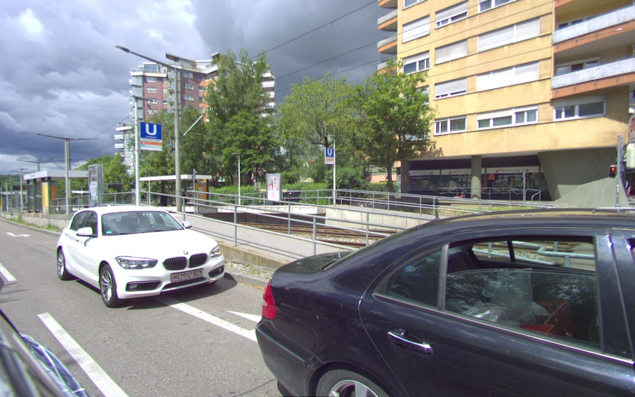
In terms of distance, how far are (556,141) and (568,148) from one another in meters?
0.89

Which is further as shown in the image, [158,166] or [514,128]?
[158,166]

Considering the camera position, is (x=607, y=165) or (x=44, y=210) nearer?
(x=607, y=165)

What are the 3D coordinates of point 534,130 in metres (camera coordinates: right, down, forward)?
(14.66, -4.30, 21.81)

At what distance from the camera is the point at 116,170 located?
2757 inches

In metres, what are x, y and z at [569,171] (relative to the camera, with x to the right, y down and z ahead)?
(16.79, -1.62, 21.55)

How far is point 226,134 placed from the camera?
5515 cm

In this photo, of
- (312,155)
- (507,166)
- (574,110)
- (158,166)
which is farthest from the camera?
(158,166)

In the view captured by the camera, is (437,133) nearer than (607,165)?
No

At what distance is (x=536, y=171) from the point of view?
25176 mm

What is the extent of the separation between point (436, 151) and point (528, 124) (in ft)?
20.9

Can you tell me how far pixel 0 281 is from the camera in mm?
6517

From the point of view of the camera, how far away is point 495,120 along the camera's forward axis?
23.8 metres

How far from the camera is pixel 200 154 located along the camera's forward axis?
53.4 metres

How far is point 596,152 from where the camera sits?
67.6 ft

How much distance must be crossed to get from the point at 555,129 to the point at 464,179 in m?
8.65

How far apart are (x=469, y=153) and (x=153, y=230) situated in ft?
79.4

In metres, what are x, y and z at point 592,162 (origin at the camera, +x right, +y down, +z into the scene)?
(17.62, -2.13, 20.75)

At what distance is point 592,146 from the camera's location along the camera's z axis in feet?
65.5

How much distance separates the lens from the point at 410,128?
2264 cm

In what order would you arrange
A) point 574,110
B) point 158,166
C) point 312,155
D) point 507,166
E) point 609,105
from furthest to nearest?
point 158,166 > point 312,155 > point 507,166 > point 574,110 > point 609,105

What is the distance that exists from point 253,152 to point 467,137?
32.9 metres

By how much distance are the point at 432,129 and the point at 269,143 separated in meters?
30.0
